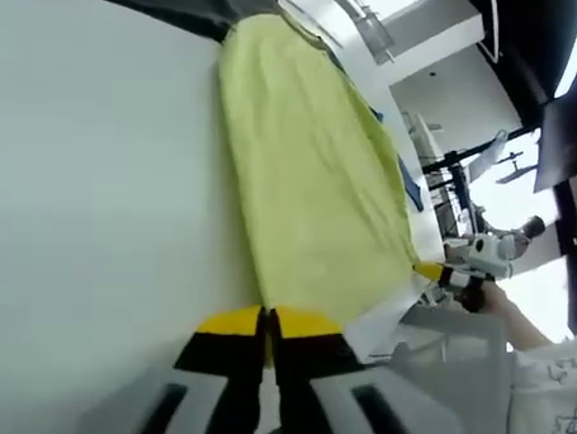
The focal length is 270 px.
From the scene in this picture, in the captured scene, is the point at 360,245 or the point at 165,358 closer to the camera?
the point at 165,358

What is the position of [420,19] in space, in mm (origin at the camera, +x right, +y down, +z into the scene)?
(2337, -3217, 3165)

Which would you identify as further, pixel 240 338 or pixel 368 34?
pixel 368 34

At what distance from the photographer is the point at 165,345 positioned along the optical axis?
3.98 inches

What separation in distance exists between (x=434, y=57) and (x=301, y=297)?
16.799 ft

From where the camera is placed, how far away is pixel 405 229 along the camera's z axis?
40.4 cm

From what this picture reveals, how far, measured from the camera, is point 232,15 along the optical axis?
0.679ft

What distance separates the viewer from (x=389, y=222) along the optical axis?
35.8cm

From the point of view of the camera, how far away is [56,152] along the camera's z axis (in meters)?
0.08

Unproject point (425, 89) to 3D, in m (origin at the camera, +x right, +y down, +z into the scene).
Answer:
(2.748, -2.403, 4.294)

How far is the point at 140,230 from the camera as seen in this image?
4.25 inches

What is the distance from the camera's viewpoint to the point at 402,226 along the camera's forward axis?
15.82 inches

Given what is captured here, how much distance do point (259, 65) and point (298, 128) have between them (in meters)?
0.07

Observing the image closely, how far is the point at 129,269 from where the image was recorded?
99 mm

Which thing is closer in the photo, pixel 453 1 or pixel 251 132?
pixel 251 132

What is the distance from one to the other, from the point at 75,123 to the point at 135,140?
0.03 metres

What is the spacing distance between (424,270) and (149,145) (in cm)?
41.6

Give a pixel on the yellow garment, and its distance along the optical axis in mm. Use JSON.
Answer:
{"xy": [312, 170], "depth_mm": 235}
